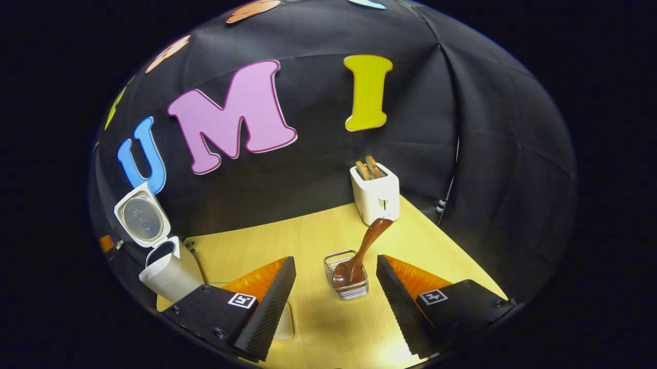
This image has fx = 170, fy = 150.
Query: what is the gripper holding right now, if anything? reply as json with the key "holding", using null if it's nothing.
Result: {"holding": null}
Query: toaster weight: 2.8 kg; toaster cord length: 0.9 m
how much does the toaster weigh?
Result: 2.8 kg
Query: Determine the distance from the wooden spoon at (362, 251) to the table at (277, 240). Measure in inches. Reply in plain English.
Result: The table at (277, 240) lies at a distance from the wooden spoon at (362, 251) of about 14.7 inches.
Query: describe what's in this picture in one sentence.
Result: a fisheye view from a gripper shows a light wooden table with a white toaster, a small wire basket with a brown spoon in it and a white container with its lid open, in front of a black cloth backdrop with colourful letters.
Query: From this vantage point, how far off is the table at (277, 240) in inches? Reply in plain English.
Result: The estimated depth of the table at (277, 240) from the camera is 21.7 inches.
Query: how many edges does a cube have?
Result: twelve edges
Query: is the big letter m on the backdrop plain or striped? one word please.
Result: plain
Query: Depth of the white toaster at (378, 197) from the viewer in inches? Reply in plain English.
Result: The depth of the white toaster at (378, 197) is 18.5 inches.
